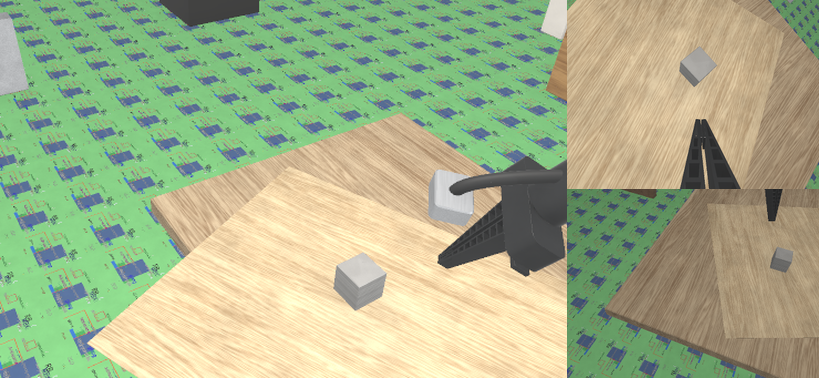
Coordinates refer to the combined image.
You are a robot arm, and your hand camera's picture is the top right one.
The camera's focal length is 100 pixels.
Q1. Where do I need to move, side to side and up and down, to be pointing at the cube?
A. 2mm left; 52mm up
B. 2mm left; 52mm down
A1. A

Q2. Robot self-check: advance 37mm in gripper direction; still short of the cube?
A. Yes
B. No
A2. A

